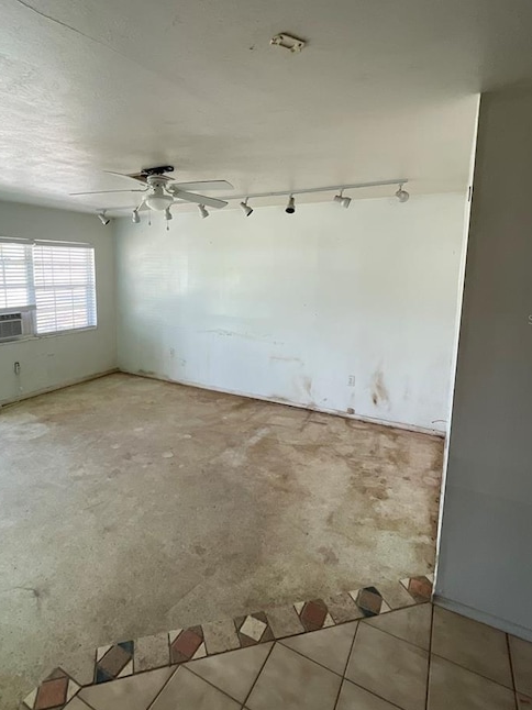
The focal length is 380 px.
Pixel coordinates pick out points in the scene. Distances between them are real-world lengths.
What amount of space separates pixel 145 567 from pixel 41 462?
62.9 inches

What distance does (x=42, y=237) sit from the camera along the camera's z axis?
4362mm

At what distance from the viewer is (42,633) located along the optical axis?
5.65 feet

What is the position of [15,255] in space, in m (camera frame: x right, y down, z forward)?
(-3.00, -1.20, 4.13)

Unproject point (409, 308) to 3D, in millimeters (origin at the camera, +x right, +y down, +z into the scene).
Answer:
(1434, -508, 3955)

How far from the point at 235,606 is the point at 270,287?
3296mm

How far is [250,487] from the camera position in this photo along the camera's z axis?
9.70ft

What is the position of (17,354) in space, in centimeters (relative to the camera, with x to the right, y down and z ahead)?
(-305, -2, 432)

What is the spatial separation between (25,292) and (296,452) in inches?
146

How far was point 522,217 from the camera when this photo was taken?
63.5 inches

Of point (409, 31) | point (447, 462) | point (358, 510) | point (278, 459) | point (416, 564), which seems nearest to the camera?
point (409, 31)

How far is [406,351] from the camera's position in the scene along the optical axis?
4.06 metres

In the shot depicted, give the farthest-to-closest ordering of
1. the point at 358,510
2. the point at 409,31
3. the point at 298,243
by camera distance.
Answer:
the point at 298,243 > the point at 358,510 > the point at 409,31

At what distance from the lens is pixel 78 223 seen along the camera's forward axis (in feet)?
15.7

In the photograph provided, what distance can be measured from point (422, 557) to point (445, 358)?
2117mm

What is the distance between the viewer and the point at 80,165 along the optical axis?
8.18 ft

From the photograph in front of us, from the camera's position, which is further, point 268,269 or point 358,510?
point 268,269

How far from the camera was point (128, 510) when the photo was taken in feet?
8.48

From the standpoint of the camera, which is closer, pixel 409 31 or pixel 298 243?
pixel 409 31

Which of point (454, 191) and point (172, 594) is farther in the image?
point (454, 191)

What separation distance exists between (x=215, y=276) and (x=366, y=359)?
2127 millimetres

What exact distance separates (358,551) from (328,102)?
242 centimetres

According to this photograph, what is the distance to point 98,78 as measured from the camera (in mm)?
1338
